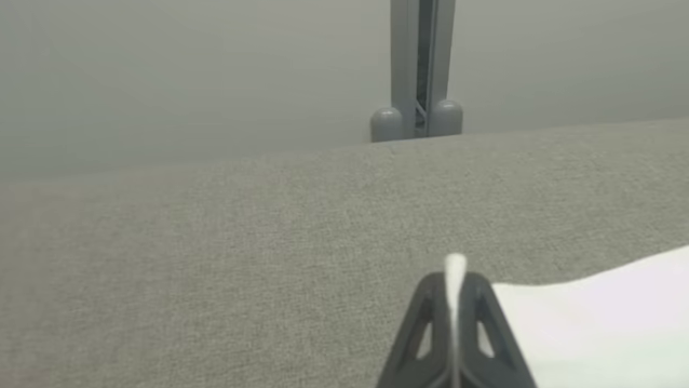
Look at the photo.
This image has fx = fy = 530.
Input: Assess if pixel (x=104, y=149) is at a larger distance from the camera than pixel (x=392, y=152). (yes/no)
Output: yes
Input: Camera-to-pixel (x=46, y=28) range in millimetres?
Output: Its depth is about 567 mm.
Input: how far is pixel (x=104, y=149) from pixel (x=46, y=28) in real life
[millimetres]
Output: Close to 133 mm.
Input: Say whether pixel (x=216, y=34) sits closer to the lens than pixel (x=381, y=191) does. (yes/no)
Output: no
